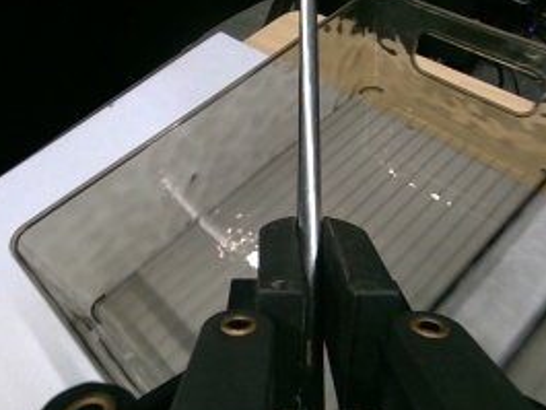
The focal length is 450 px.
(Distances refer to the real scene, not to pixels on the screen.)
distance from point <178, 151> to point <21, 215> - 14.3 cm
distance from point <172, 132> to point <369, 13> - 15.8 cm
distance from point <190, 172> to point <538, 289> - 19.9 cm
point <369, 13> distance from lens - 29.7 cm
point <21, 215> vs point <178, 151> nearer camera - Point <178, 151>
